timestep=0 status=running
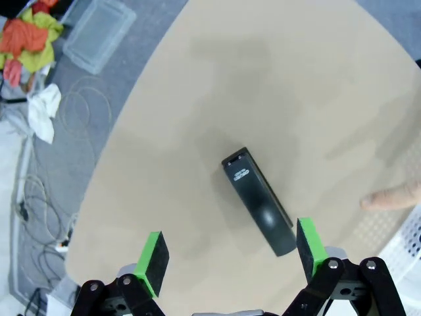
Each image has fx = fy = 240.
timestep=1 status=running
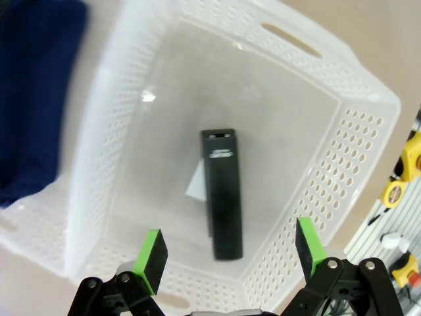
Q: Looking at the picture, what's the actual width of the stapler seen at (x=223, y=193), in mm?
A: 29
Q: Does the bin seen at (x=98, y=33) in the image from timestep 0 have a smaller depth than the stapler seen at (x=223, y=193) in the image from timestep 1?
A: Nope
